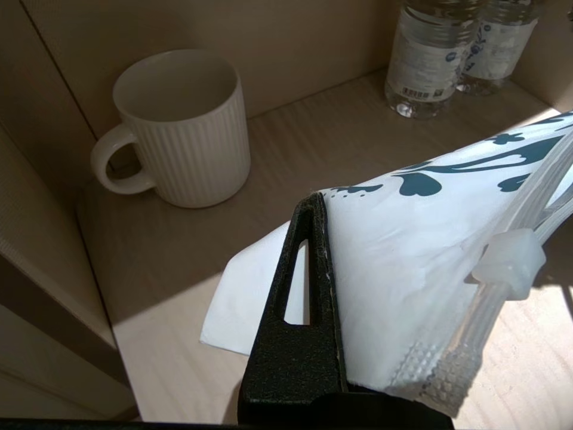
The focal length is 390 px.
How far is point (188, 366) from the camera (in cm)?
25.6
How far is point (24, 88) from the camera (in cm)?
27.2
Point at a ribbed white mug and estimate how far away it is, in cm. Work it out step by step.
Position in the image: (178, 93)
Endpoints: (162, 198), (194, 50)
Span in pixels = √((194 - 162)² + (198 - 50)²) = 151 px
Physical span ≈ 12.1 cm
Distance from the camera = focal length × physical span / span in pixels = 390 × 12.1 / 151 = 31.3 cm
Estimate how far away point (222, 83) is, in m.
0.31
